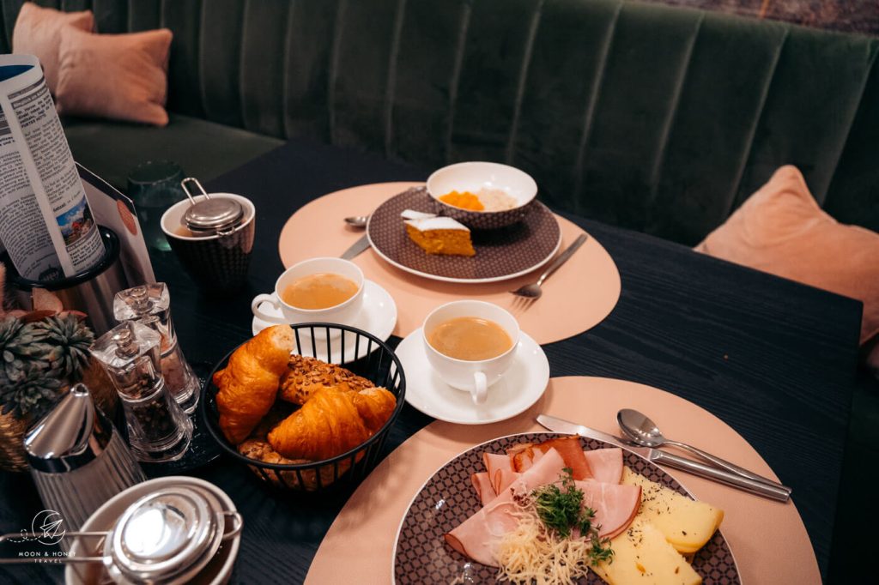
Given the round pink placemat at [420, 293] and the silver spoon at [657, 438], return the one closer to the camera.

The silver spoon

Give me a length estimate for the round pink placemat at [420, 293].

Around 38.7cm

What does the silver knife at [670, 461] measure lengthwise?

Around 22.2cm

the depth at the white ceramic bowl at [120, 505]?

Around 49.9cm

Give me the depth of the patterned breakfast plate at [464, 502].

Around 60.1cm

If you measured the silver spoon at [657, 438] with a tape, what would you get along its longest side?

Around 15.9cm

